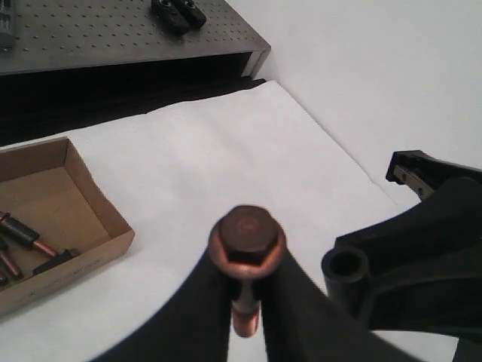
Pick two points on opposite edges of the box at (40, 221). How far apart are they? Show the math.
Physical size: about 15.6 cm
Edges: (5, 150), (71, 281)
Size in the image = sqrt((71 - 5)^2 + (281 - 150)^2) = 147 px
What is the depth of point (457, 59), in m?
0.63
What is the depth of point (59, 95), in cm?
54.2
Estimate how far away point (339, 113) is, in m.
0.80
